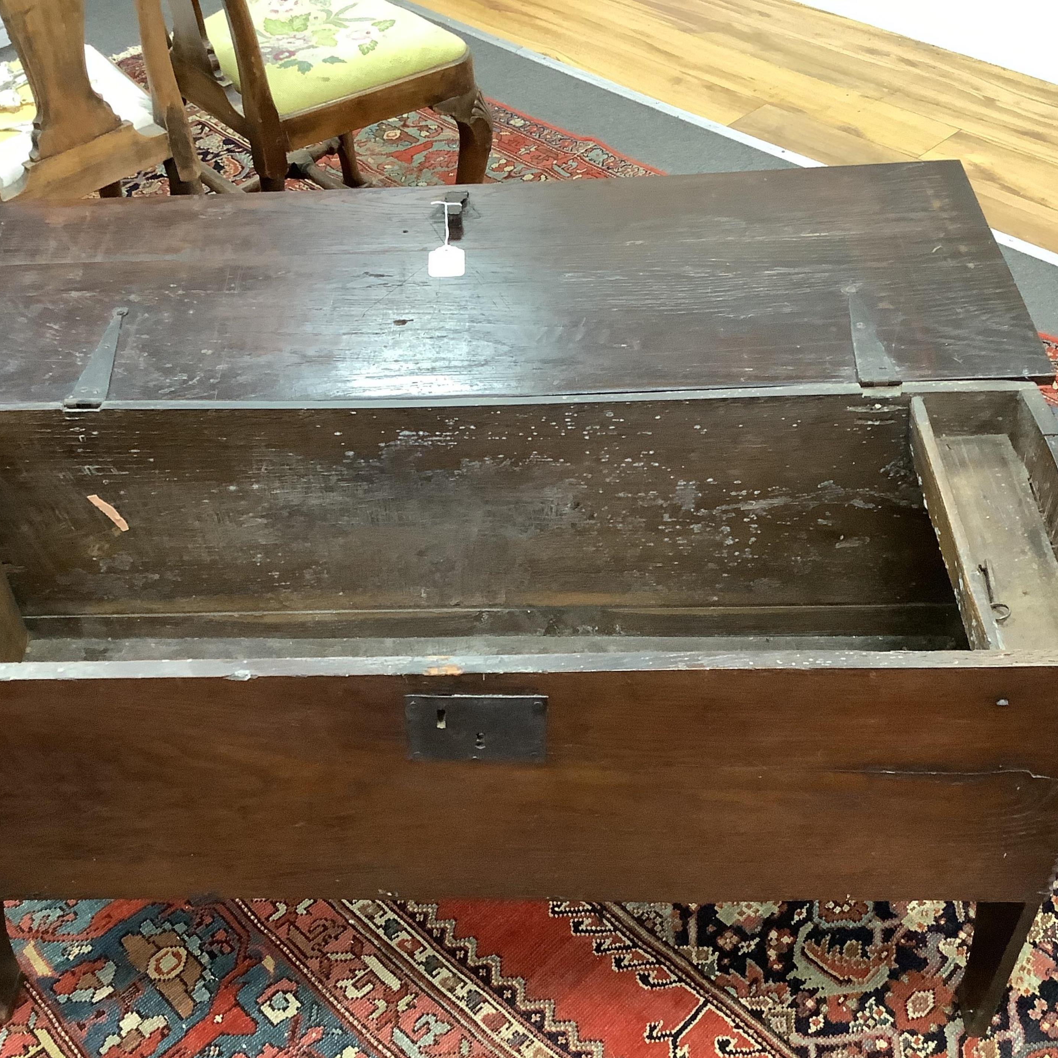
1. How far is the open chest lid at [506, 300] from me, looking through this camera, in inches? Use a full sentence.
In this image, the depth of the open chest lid at [506, 300] is roughly 62.5 inches.
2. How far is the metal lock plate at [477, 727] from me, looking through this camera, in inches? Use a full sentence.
In this image, the depth of the metal lock plate at [477, 727] is roughly 48.3 inches.
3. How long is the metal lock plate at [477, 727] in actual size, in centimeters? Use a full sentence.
Taking its longest dimension, the metal lock plate at [477, 727] measures about 11.1 centimeters.
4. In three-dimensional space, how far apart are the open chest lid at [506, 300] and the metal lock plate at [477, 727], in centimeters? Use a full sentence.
The Euclidean distance from the open chest lid at [506, 300] to the metal lock plate at [477, 727] measures 53.8 centimeters.
